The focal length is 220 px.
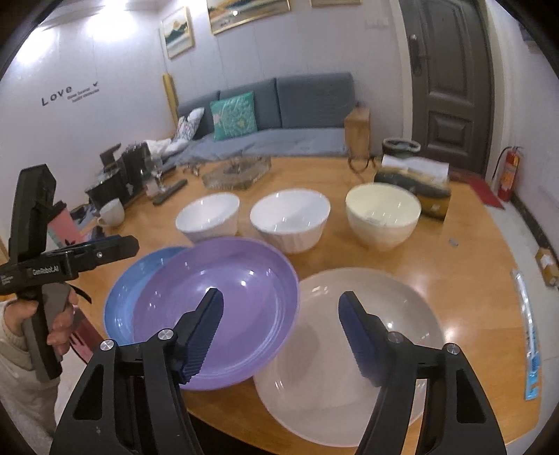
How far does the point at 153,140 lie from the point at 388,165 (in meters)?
2.26

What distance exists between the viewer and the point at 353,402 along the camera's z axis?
0.15m

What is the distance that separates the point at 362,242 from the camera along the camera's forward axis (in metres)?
0.32

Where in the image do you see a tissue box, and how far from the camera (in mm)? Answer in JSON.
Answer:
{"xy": [412, 182], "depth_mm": 330}

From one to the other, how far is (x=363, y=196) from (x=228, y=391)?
1.110ft

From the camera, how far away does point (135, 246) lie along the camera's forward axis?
15.7 centimetres

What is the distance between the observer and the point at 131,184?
68.9cm

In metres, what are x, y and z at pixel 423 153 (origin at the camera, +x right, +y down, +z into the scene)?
(1.328, -0.783, 1.532)

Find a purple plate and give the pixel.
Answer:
[227,315]

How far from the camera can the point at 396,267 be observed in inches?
10.63

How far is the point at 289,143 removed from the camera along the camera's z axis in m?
1.23

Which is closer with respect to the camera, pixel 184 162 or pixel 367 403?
pixel 367 403

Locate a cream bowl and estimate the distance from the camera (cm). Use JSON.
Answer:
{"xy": [382, 215], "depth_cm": 33.7}

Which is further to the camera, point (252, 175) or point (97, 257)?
point (252, 175)

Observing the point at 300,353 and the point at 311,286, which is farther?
the point at 311,286

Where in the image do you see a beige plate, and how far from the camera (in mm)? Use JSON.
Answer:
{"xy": [320, 356], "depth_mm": 193}

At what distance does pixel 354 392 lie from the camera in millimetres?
155

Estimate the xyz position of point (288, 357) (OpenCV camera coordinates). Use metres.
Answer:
(0.009, 0.121, 0.195)

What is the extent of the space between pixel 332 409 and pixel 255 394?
7.8 cm

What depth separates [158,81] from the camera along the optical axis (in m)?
1.58

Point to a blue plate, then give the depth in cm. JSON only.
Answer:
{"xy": [129, 300], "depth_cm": 28.4}

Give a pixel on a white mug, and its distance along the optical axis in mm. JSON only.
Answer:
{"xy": [111, 211], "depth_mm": 490}

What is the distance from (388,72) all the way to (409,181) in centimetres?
148.9
